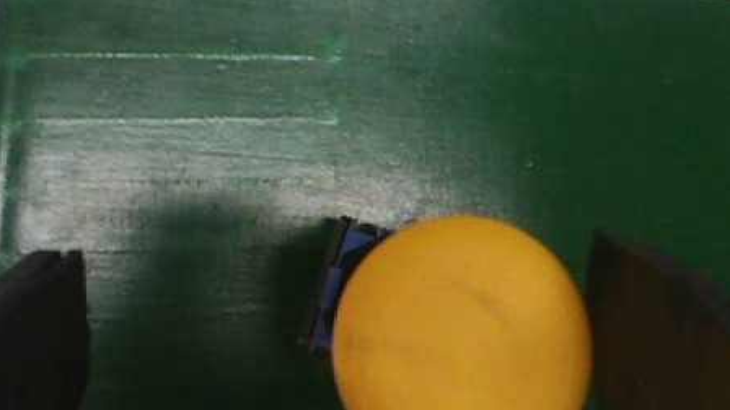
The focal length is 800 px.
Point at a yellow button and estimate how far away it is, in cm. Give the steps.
Position in the image: (461, 334)
Edges: (333, 351), (590, 351)
Span in pixels = 590 - 333 = 257 px
Real span: about 3.8 cm
Distance from the camera = focal length * real span / span in pixels = 800 * 3.8 / 257 = 11.8 cm
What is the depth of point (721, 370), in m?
0.085
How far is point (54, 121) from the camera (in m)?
0.184
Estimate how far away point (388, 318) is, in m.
0.117
